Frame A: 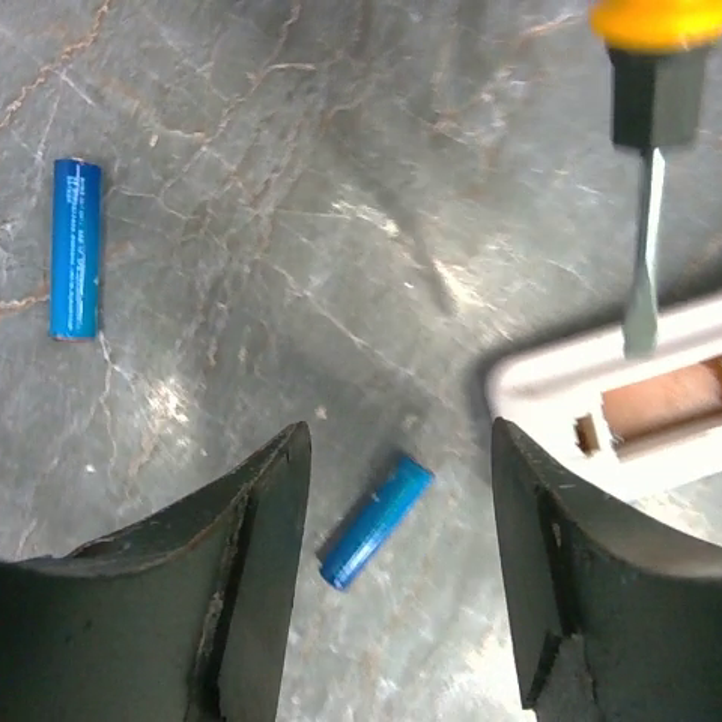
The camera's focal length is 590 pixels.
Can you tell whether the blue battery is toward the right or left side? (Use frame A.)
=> Left
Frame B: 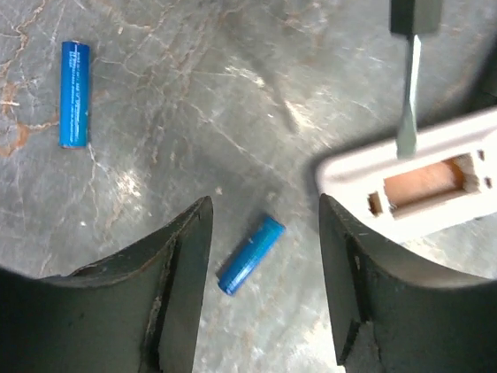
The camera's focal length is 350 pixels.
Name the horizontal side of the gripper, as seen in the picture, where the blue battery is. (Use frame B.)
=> Left
